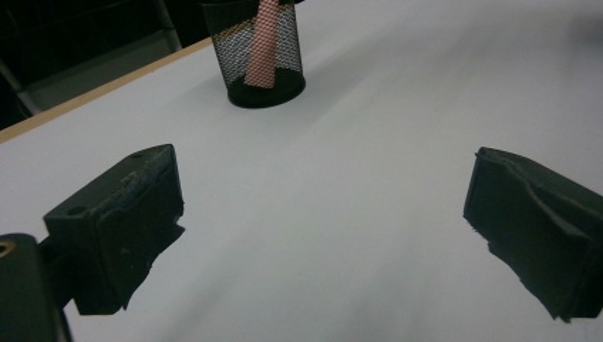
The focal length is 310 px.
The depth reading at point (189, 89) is 36 centimetres.
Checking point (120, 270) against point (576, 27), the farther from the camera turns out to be point (576, 27).
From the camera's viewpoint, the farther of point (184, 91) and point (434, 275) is point (184, 91).
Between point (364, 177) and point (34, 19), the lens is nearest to point (364, 177).
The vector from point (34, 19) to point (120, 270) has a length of 177 centimetres.
